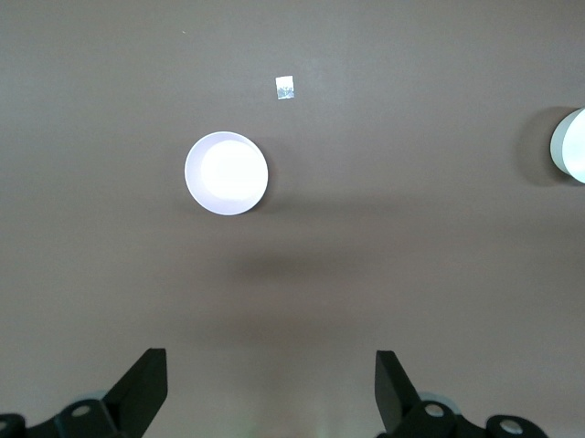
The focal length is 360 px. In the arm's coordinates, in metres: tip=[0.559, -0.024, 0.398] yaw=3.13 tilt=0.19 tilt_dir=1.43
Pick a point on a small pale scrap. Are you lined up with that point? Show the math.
Small pale scrap: pixel (284, 88)
Where the gripper would land: (295, 192)
Error right in the image ~ -0.013 m
Error up in the image ~ 0.152 m
Image right, in the arm's axes = (cos(yaw), sin(yaw)) = (cos(3.13), sin(3.13)) = (-1.000, 0.012)
Image up, in the arm's axes = (-sin(yaw), cos(yaw)) = (-0.012, -1.000)
Move = error right * image right + error up * image up = -0.013 * (-1.000, 0.012) + 0.152 * (-0.012, -1.000) = (0.011, -0.152) m
Goal = tip + move = (0.559, -0.024) + (0.011, -0.152) = (0.570, -0.176) m
Length of the move = sqrt(0.011**2 + (-0.152)**2) = 0.152 m
Lined up (within 0.02 m)? 0.152 >= 0.02, so no
